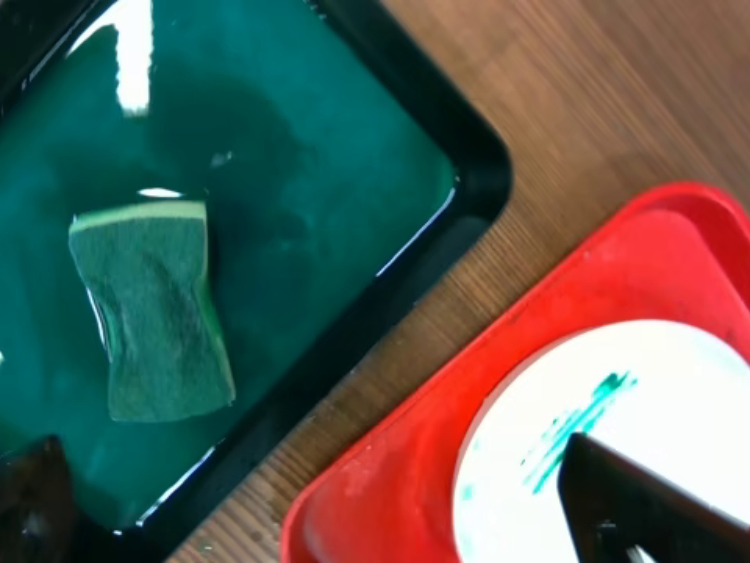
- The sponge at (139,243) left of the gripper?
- yes
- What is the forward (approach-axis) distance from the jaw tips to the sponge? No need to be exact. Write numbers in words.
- twelve centimetres
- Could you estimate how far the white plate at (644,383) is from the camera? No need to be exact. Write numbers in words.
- twenty-eight centimetres
